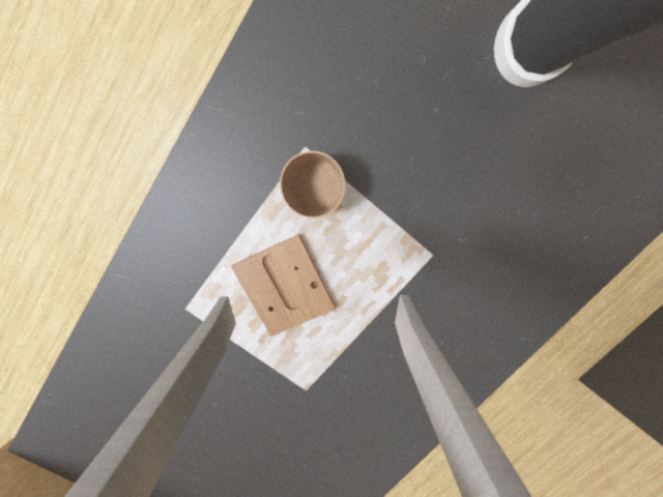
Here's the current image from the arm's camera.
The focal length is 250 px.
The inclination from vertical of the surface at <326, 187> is 90°.
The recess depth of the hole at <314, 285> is 0.3 inches.
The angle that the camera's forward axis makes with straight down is 13°.
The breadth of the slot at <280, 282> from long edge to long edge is 0.8 inches.
